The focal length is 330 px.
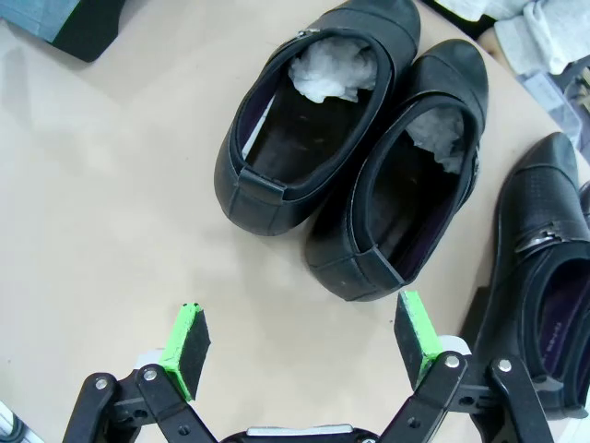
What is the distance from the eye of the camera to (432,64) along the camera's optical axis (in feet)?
0.772

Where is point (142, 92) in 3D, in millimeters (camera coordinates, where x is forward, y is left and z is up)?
(246, 130, 116)

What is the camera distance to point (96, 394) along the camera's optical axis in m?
0.075

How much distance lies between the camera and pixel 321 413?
9.55 inches

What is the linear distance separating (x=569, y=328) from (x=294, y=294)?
0.235 meters

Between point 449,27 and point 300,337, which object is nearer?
point 300,337

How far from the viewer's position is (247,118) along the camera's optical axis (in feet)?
0.560

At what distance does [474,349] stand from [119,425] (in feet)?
0.833

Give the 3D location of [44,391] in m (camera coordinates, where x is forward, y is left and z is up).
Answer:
(0.210, 0.223, -0.143)

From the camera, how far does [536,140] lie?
295mm

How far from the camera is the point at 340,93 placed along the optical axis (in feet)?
0.748

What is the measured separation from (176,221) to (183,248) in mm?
22

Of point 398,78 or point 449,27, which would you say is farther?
point 449,27

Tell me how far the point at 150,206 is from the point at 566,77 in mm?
687

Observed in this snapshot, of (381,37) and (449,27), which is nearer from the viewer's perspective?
(381,37)

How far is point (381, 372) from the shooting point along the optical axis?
9.94 inches

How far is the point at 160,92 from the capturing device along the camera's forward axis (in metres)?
0.248
